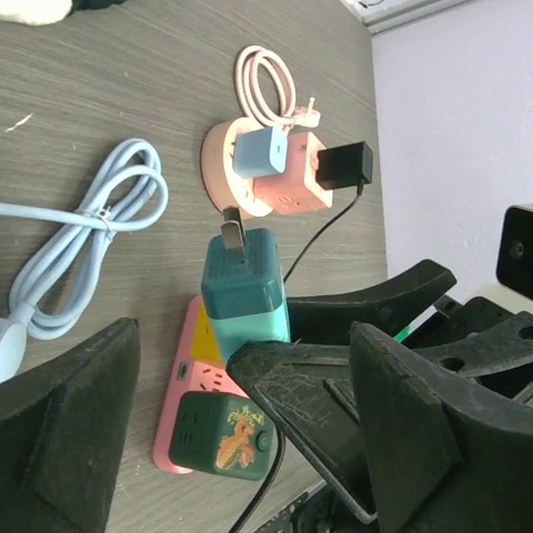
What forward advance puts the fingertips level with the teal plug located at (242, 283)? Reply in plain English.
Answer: Approximately 1.7 centimetres.
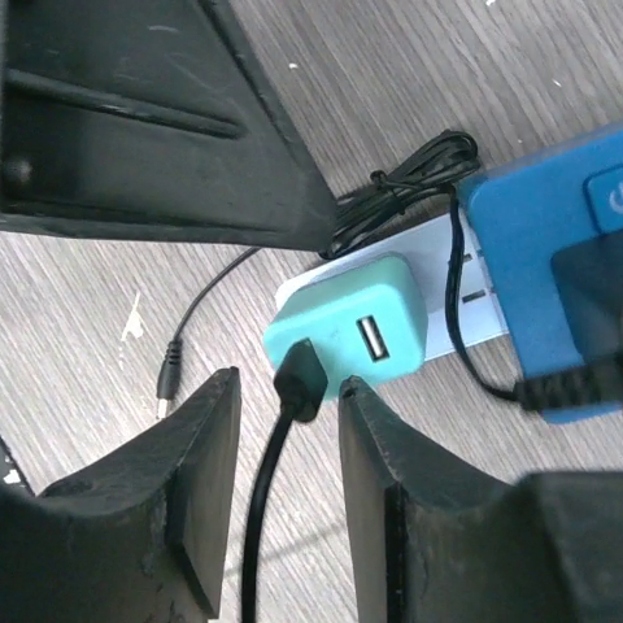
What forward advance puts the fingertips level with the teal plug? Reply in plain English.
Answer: Approximately 1.0 centimetres.
